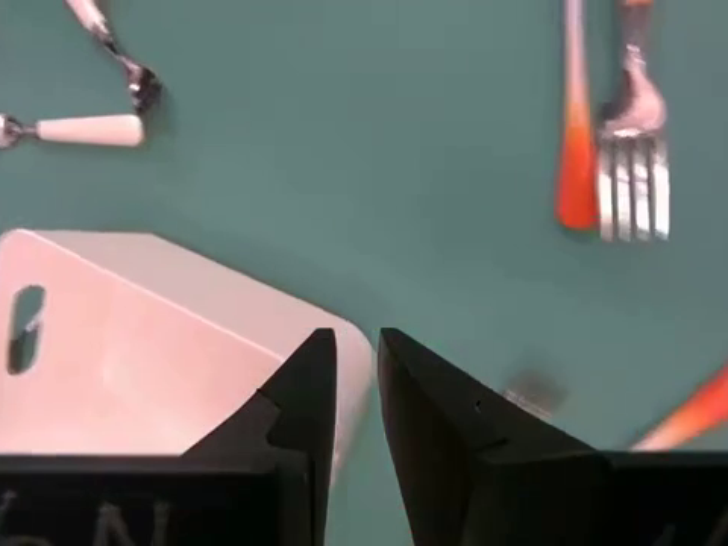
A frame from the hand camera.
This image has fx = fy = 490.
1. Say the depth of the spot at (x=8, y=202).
32.8 centimeters
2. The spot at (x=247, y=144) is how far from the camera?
26.2 centimeters
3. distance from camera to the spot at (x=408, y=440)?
8.9 centimeters
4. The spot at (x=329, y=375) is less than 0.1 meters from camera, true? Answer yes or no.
Yes
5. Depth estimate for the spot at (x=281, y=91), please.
25.2 centimeters
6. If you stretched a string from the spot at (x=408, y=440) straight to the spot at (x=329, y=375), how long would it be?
1.9 centimeters
